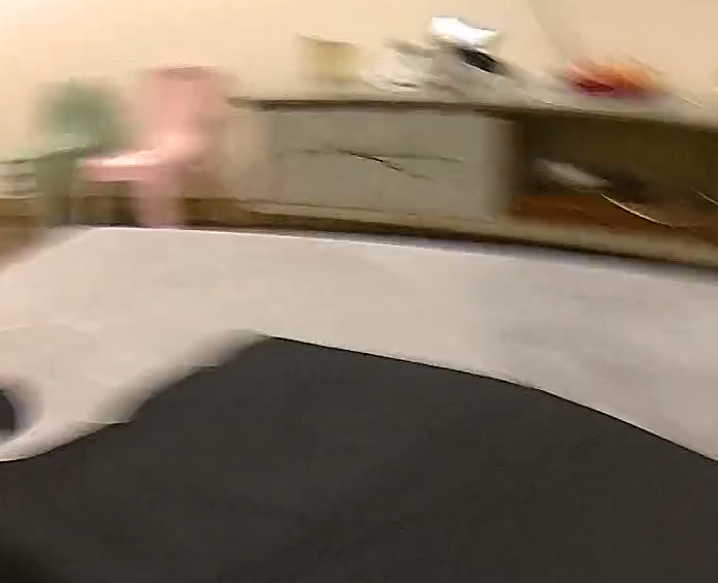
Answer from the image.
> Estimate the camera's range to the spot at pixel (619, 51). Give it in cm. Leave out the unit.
174.6
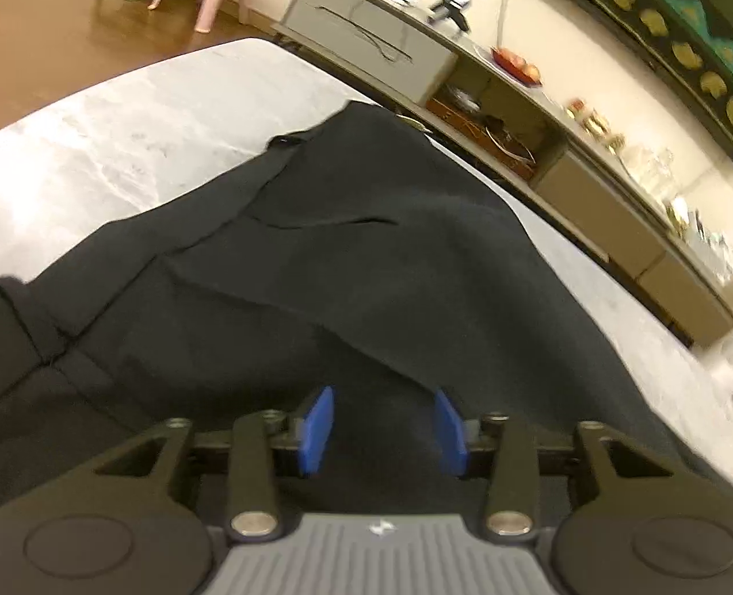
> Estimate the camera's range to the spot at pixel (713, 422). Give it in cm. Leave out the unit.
42.8
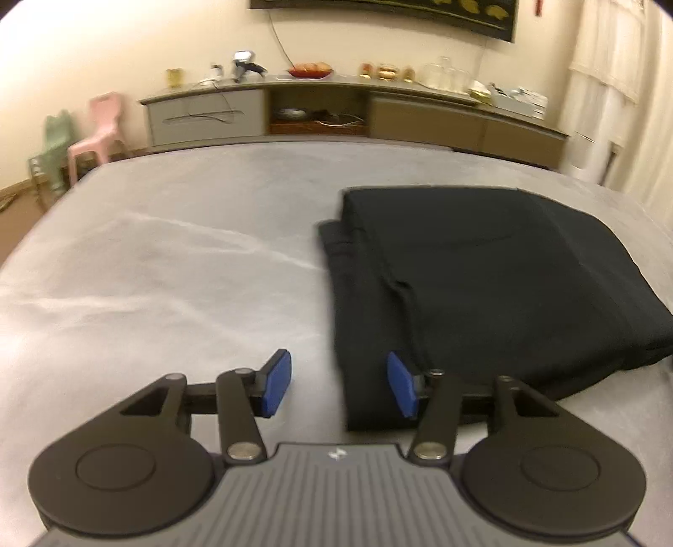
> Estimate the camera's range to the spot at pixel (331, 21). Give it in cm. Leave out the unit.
120.6
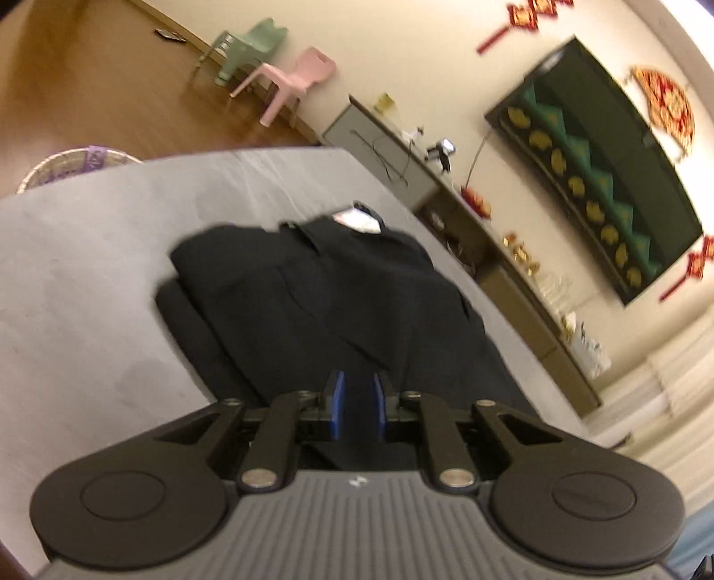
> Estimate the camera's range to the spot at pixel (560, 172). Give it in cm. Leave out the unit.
147.0
